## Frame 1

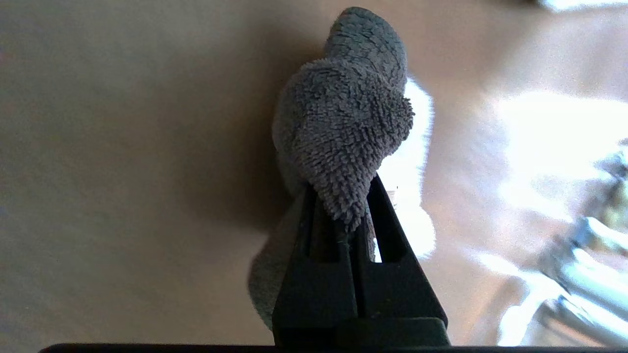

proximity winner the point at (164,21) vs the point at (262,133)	point at (164,21)
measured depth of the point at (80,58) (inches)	4.4
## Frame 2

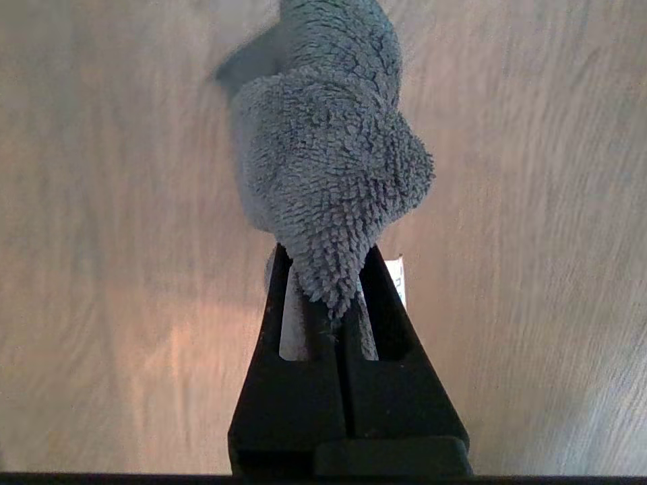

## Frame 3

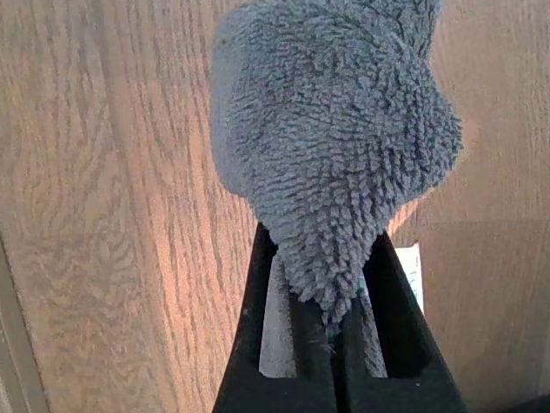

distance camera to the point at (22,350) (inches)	20.3
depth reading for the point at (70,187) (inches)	18.7
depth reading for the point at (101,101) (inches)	17.7
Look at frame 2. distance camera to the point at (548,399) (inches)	18.4
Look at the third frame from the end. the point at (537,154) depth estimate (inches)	19.8
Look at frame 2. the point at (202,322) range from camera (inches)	15.0
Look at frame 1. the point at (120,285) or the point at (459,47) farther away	point at (459,47)
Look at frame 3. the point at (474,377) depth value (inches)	21.7
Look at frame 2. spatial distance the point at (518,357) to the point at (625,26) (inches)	11.4
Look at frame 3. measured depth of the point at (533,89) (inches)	17.8
